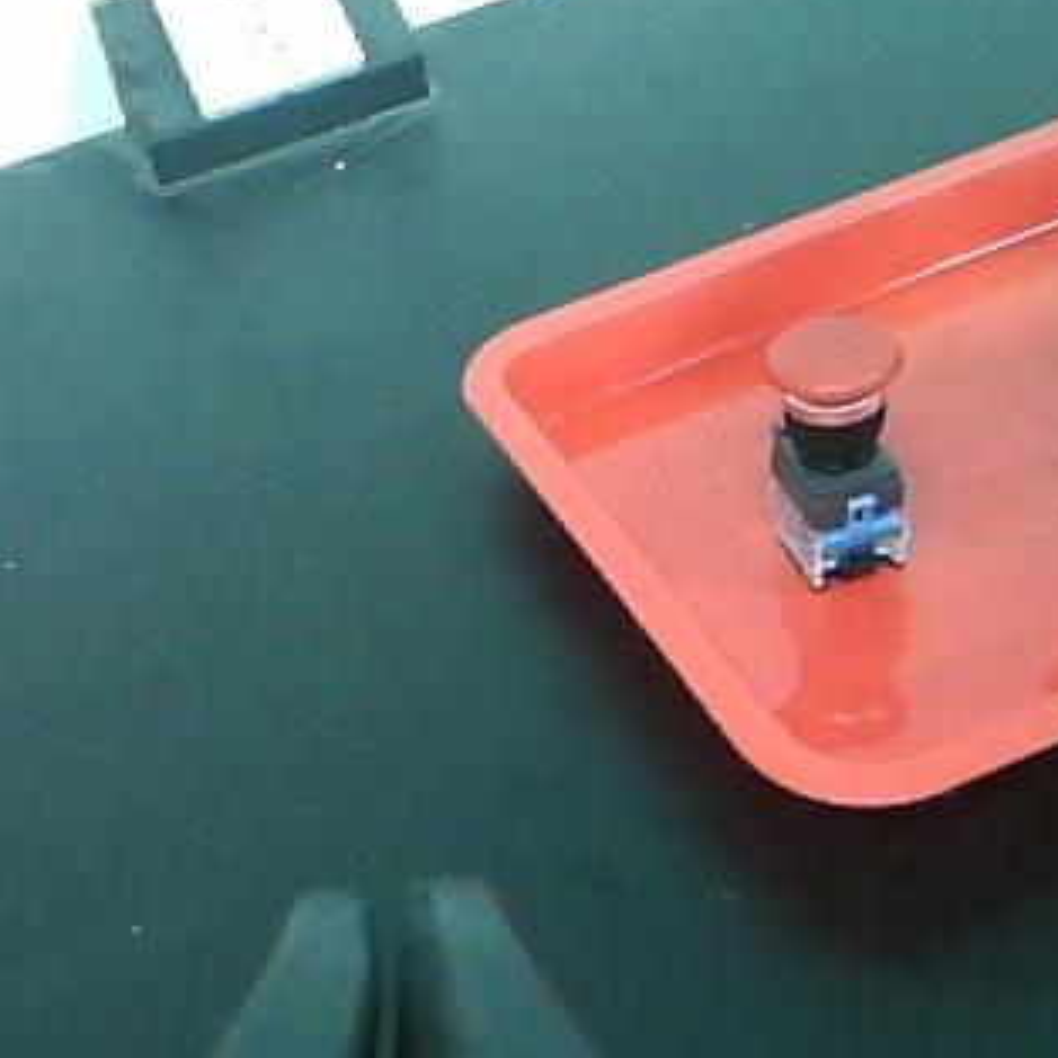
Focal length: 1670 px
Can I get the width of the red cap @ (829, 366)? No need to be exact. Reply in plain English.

To fit around the red cap @ (829, 366), the fingers should spread 3 cm.

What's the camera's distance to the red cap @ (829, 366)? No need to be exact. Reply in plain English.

The camera sees the red cap @ (829, 366) at a depth of 47 cm.

